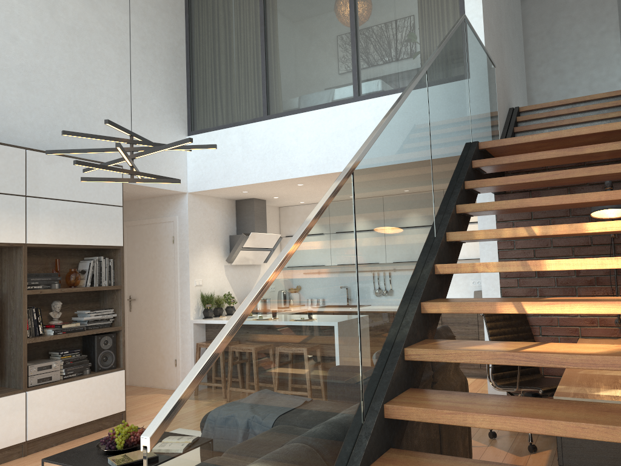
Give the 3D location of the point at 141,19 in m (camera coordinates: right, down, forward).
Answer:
(-1.93, -2.43, 6.13)

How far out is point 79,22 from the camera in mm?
5392

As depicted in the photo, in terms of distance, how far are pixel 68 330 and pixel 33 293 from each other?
1.58 ft

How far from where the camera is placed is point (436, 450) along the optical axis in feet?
9.60

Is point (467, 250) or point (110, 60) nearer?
point (110, 60)

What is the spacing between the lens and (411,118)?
270cm

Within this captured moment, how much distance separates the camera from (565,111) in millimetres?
5458

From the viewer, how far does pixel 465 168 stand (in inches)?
140

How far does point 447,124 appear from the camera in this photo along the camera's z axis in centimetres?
332

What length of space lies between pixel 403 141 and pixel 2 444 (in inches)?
149

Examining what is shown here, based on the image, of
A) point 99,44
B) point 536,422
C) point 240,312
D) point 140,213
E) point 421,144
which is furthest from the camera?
point 140,213

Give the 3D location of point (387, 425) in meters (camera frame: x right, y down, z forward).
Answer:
(0.30, 0.73, 2.05)

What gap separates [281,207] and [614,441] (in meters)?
6.96

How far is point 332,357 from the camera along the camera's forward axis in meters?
1.79

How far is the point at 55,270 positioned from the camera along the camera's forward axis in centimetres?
483

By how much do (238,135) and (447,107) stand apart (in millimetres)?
3380

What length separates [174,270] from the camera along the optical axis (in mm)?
6661

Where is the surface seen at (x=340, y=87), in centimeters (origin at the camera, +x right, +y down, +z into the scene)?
(32, -153, 568)

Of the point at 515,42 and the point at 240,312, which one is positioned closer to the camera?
the point at 240,312

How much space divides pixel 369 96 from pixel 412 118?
290cm

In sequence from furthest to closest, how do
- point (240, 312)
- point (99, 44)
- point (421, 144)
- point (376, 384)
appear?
point (99, 44)
point (421, 144)
point (376, 384)
point (240, 312)

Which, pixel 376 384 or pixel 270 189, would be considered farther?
pixel 270 189

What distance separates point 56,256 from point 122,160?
78.6 inches
